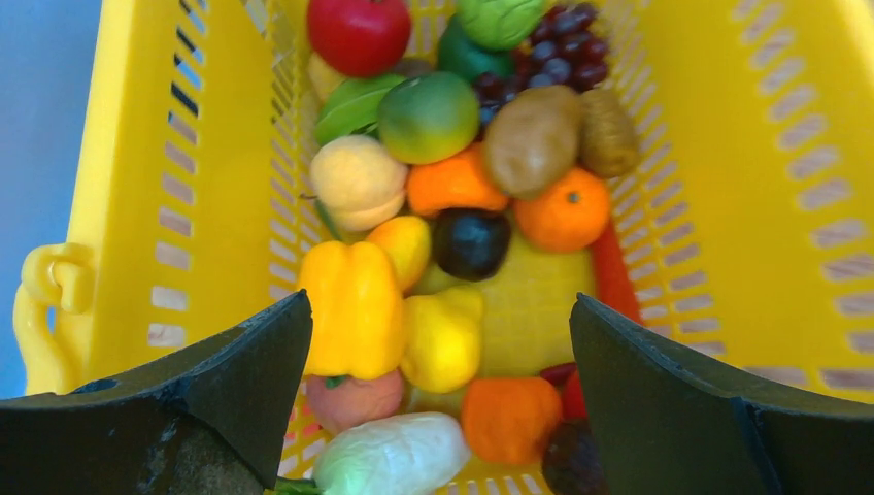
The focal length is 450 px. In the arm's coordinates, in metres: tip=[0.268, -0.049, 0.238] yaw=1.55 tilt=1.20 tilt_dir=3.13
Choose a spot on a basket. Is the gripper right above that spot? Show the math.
Basket: pixel (744, 211)
Going straight down, the gripper lands at: (444, 349)
Error right in the picture: about 0.163 m
Error up in the picture: about 0.066 m
Picture right, in the arm's axes = (cos(yaw), sin(yaw)) = (cos(1.55), sin(1.55)) = (0.021, 1.000)
Picture up, in the arm's axes = (-sin(yaw), cos(yaw)) = (-1.000, 0.021)
Move = error right * picture right + error up * picture up = 0.163 * (0.021, 1.000) + 0.066 * (-1.000, 0.021) = (-0.063, 0.164) m
Target = tip + move = (0.268, -0.049) + (-0.063, 0.164) = (0.205, 0.115) m
Length of the move = sqrt((-0.063)^2 + 0.164^2) = 0.176 m
Lined up (within 0.02 m)? 0.176 >= 0.02, so no
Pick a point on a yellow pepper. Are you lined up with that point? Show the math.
Yellow pepper: pixel (347, 278)
Going straight down, the gripper lands at: (444, 349)
Error right in the picture: about -0.057 m
Error up in the picture: about 0.035 m
Picture right, in the arm's axes = (cos(yaw), sin(yaw)) = (cos(1.55), sin(1.55)) = (0.021, 1.000)
Picture up, in the arm's axes = (-sin(yaw), cos(yaw)) = (-1.000, 0.021)
Move = error right * picture right + error up * picture up = -0.057 * (0.021, 1.000) + 0.035 * (-1.000, 0.021) = (-0.036, -0.056) m
Target = tip + move = (0.268, -0.049) + (-0.036, -0.056) = (0.232, -0.105) m
Length of the move = sqrt((-0.036)^2 + (-0.056)^2) = 0.067 m
Lined up (within 0.02 m)? 0.067 >= 0.02, so no
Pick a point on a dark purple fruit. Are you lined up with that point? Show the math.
Dark purple fruit: pixel (572, 468)
Going straight down, the gripper lands at: (444, 349)
Error right in the picture: about 0.072 m
Error up in the picture: about -0.070 m
Picture right, in the arm's axes = (cos(yaw), sin(yaw)) = (cos(1.55), sin(1.55)) = (0.021, 1.000)
Picture up, in the arm's axes = (-sin(yaw), cos(yaw)) = (-1.000, 0.021)
Move = error right * picture right + error up * picture up = 0.072 * (0.021, 1.000) + (-0.070) * (-1.000, 0.021) = (0.072, 0.071) m
Target = tip + move = (0.268, -0.049) + (0.072, 0.071) = (0.340, 0.022) m
Length of the move = sqrt(0.072^2 + 0.071^2) = 0.101 m
Lined up (within 0.02 m)? 0.101 >= 0.02, so no
